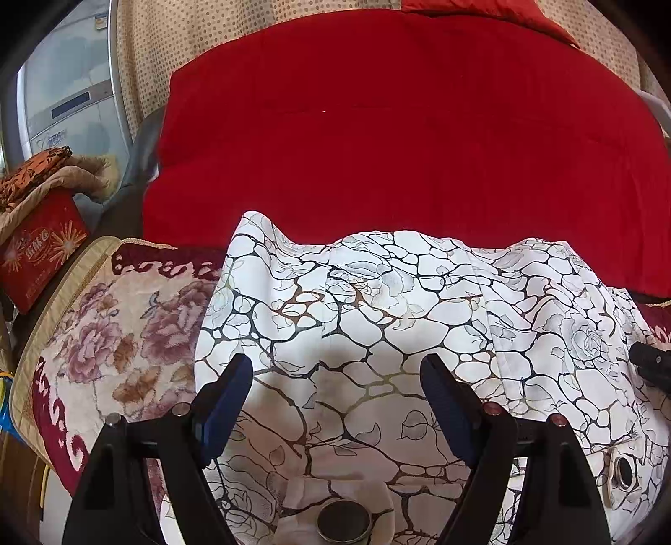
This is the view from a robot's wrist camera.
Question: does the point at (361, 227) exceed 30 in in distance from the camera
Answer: No.

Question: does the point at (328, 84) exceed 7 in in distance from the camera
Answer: Yes.

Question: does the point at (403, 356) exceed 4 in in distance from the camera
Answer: Yes.

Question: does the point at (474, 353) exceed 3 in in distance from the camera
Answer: Yes.

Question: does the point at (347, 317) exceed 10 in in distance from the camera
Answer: No.

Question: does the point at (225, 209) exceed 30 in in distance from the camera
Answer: No.

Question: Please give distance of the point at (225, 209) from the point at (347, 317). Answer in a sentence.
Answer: The point at (347, 317) lies at a distance from the point at (225, 209) of about 12.6 in.

